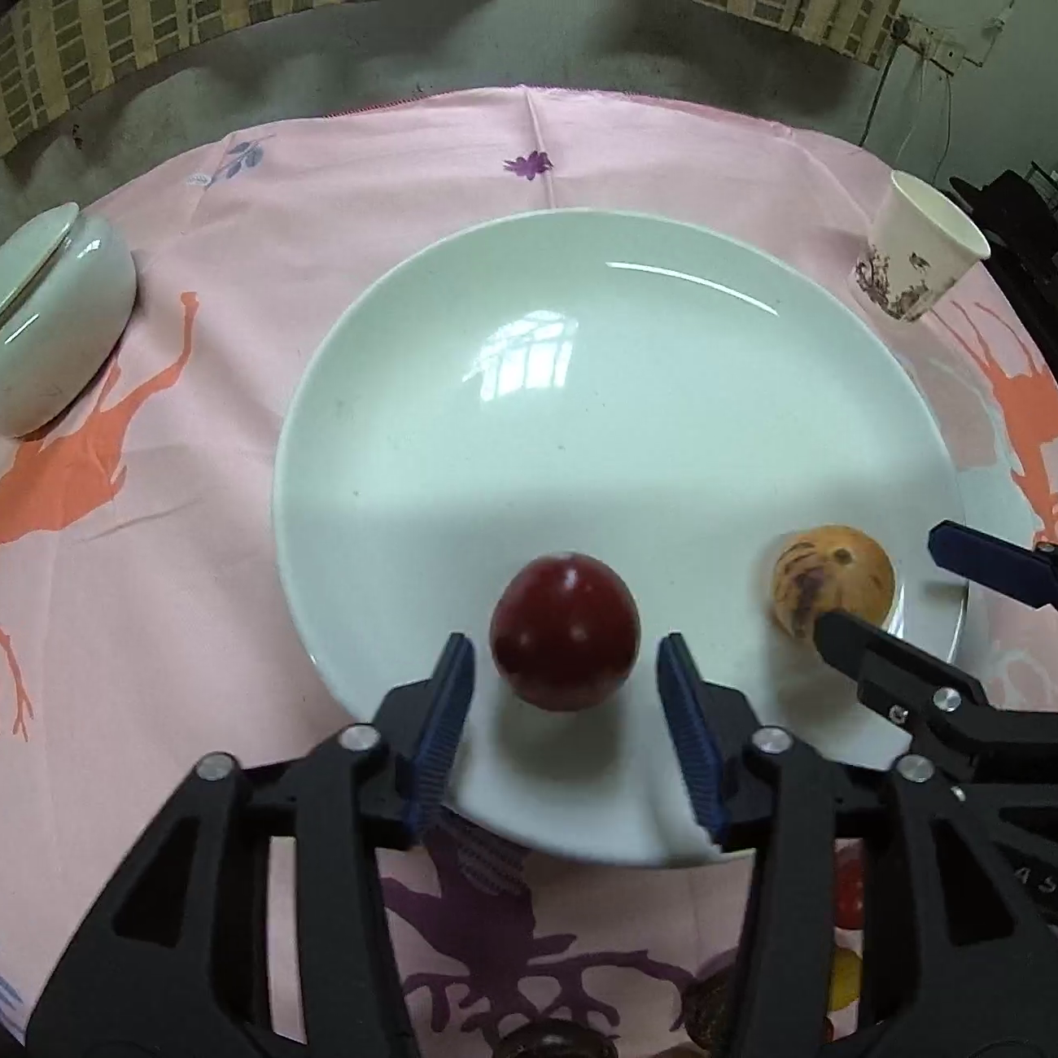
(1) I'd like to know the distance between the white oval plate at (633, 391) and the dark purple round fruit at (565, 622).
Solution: 11.4 cm.
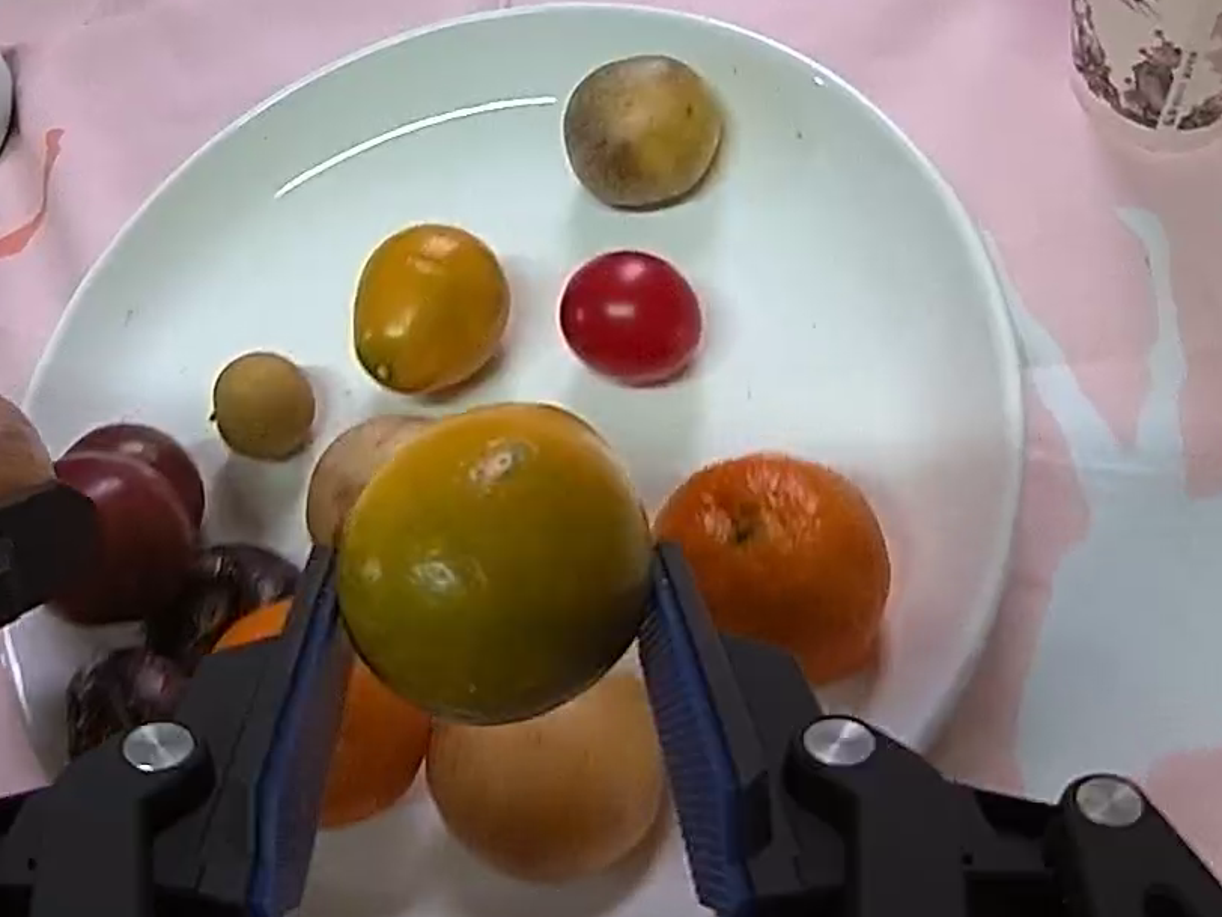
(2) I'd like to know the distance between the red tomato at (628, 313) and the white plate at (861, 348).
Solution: 5.6 cm.
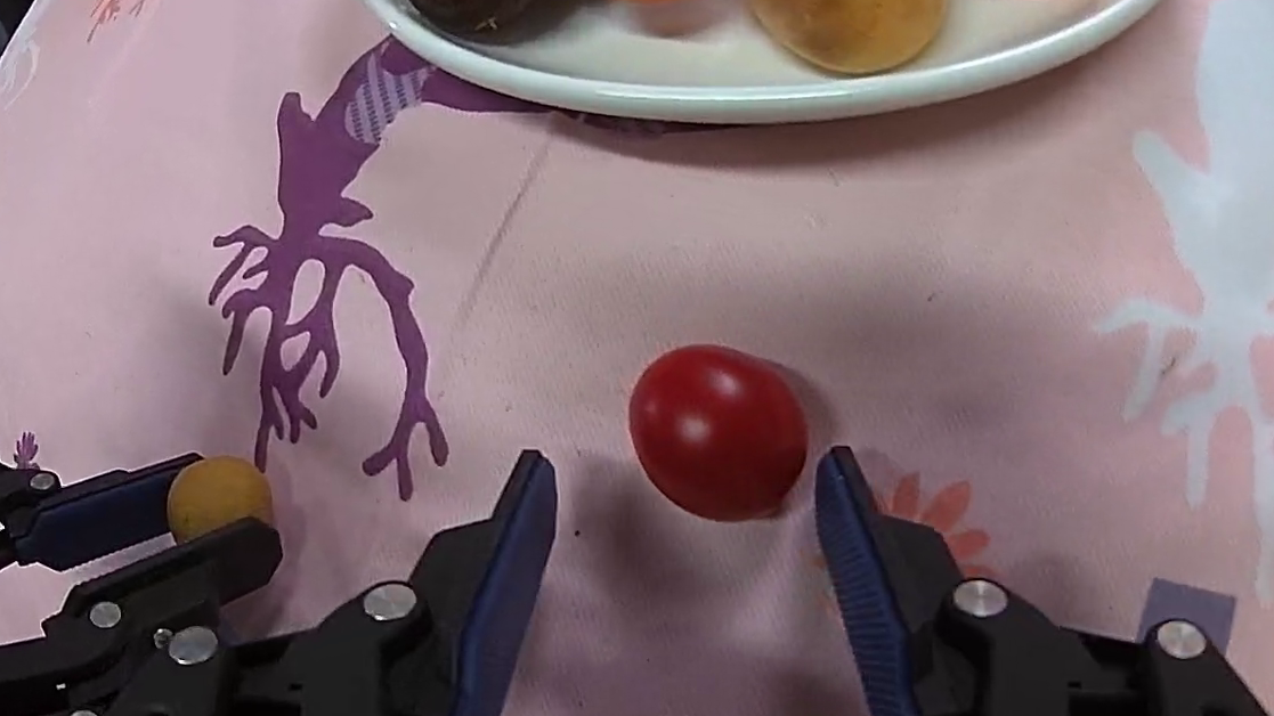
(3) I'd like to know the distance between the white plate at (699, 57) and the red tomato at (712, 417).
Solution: 8.8 cm.
